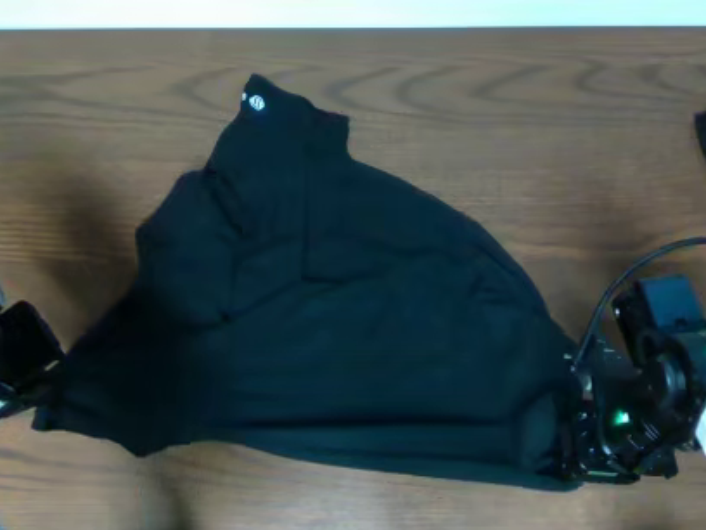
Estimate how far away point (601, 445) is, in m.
0.682
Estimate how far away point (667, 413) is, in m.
0.580
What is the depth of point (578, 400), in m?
0.697
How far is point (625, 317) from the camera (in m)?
0.656
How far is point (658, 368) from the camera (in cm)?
56.1
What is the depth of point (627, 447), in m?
0.661
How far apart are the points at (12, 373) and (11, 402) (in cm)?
3.2
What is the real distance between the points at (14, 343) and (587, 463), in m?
0.486
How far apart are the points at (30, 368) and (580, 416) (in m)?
0.468
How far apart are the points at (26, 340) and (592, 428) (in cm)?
48.8
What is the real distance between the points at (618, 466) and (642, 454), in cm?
2.8
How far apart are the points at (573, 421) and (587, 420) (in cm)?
1.4
